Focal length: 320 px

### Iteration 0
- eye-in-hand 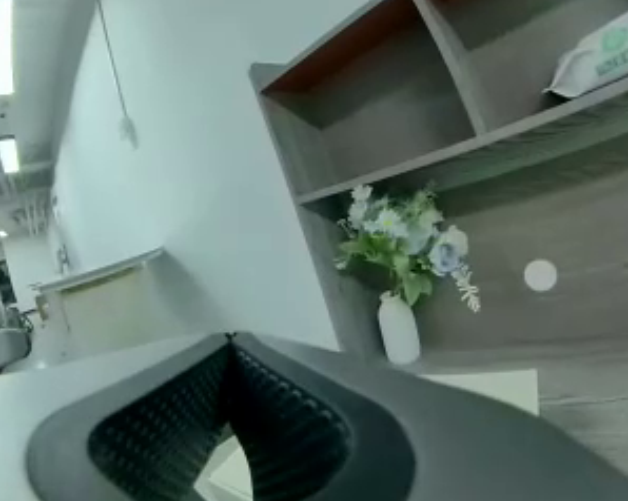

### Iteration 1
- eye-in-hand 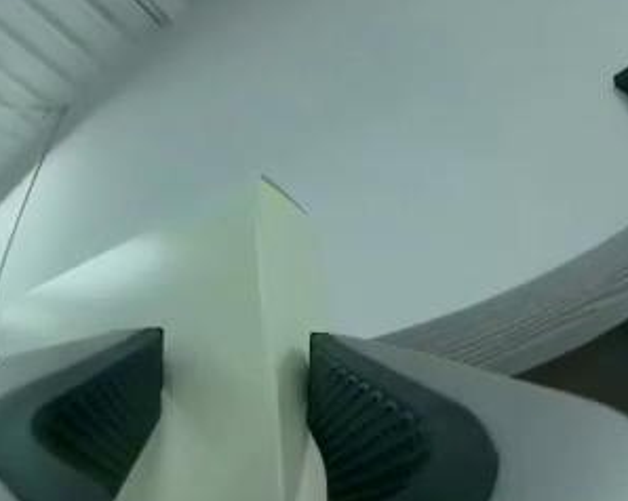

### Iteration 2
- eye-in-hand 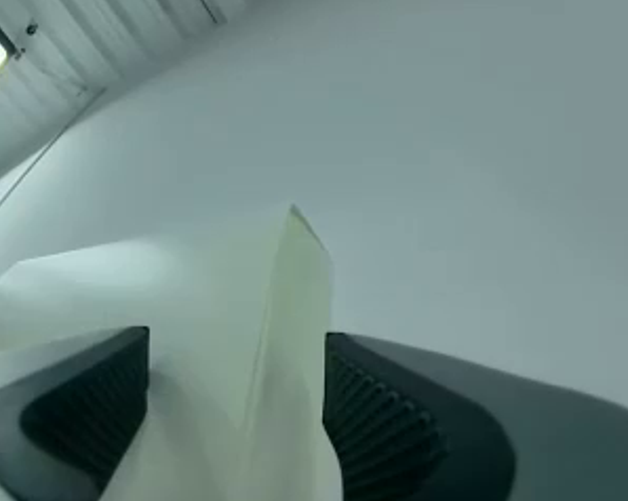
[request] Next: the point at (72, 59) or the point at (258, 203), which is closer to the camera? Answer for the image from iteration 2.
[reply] point at (258, 203)
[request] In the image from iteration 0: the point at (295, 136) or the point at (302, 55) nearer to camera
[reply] point at (302, 55)
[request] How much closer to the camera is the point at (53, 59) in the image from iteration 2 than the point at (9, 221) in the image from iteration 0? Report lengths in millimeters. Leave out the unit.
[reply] 2204
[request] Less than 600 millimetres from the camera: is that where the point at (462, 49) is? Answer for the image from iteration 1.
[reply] Yes.
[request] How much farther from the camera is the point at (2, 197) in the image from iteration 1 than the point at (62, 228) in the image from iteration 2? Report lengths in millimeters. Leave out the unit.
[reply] 881
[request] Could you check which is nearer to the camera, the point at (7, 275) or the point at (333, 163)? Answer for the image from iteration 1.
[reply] point at (333, 163)
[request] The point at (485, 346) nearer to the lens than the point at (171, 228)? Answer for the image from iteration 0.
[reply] Yes.
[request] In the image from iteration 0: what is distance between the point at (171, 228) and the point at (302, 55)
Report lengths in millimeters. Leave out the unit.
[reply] 992
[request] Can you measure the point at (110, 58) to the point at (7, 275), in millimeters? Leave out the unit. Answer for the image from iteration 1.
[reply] 1219
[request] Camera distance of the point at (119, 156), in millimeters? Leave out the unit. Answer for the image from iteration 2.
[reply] 575
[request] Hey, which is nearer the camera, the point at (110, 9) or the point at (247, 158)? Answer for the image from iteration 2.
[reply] point at (247, 158)
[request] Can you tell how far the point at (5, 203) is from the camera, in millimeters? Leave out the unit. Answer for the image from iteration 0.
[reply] 3342
